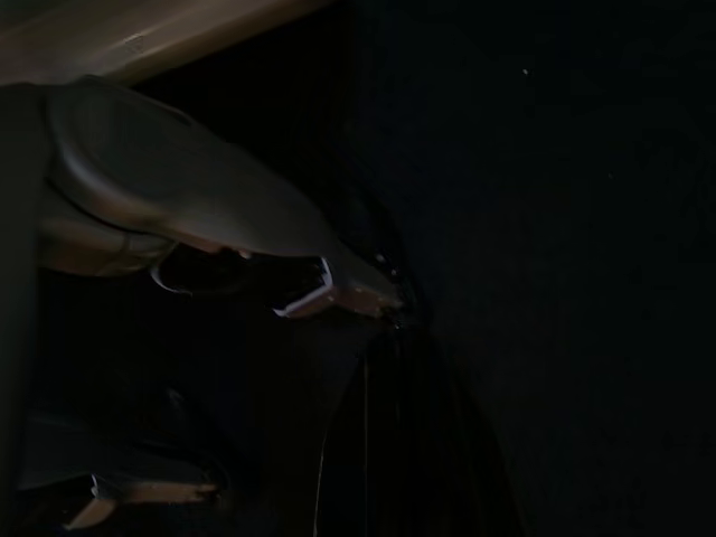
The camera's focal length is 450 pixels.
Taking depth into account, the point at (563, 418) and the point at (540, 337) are 0.09 m apart.
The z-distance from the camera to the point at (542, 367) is 0.49 m.
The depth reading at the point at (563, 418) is 0.48 m.
